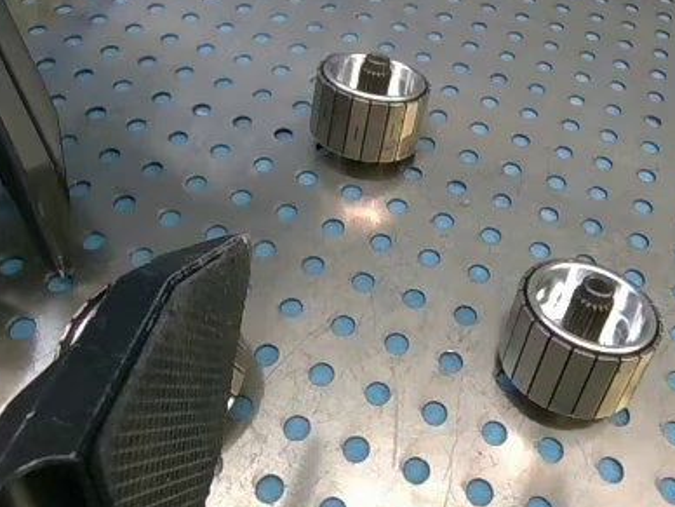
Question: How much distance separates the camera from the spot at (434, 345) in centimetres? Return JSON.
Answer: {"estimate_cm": 18.6}

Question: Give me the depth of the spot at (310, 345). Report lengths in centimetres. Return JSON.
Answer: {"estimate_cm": 18.4}

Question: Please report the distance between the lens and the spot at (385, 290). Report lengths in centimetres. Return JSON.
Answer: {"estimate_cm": 19.6}

